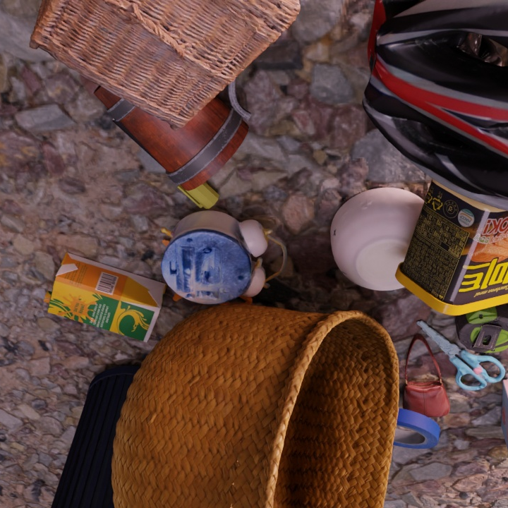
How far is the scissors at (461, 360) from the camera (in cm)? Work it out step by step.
Edges: (416, 324), (505, 369)
Physical span across the line of sight ≈ 11.4 cm
Span in the image = √((505 - 416)² + (369 - 324)²) = 100 px
Focal length ≈ 650 px
Distance from the camera = focal length · physical span / span in the image = 650 · 11.4 / 100 = 74.1 cm
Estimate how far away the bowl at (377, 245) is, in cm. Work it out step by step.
Edges: (378, 188), (378, 291)
Physical span across the line of sight ≈ 10.0 cm
Span in the image = 291 - 188 = 103 px
Distance from the camera = focal length · physical span / span in the image = 650 · 10.0 / 103 = 63.1 cm
